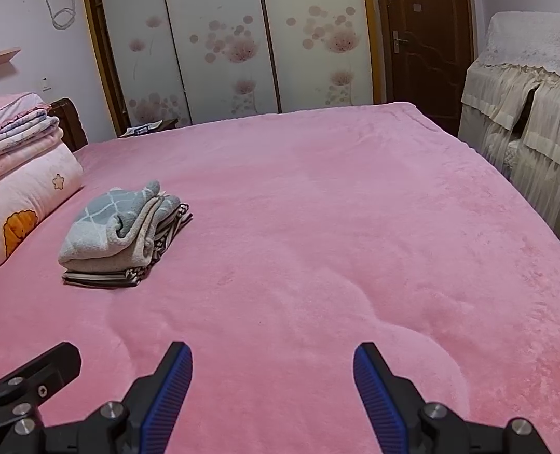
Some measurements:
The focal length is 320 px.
depth from camera for the spot at (297,137)
I need it in cm. Tell me briefly.
Approximately 120.2 cm.
I need the actual distance from the spot at (172,119) to the spot at (466,358), not the on-screen one. I need it in cm. Tell me briefly.
Close to 246.4 cm.
Work out how far the spot at (443,437) is from the camera's viewpoint. I need it in cm. Tell me briefly.
Depth: 6.3 cm.
Report the point-to-point distance between the spot at (472,264) and the spot at (347,398). I need it in cm. Tell me briefly.
About 32.0 cm apart.
From the spot at (521,166), how far is the spot at (443,437) (cm)? Tell me briefly.
Close to 152.6 cm.
Say the depth of the spot at (347,398). I need it in cm. Tell me briefly.
Roughly 31.2 cm from the viewpoint.
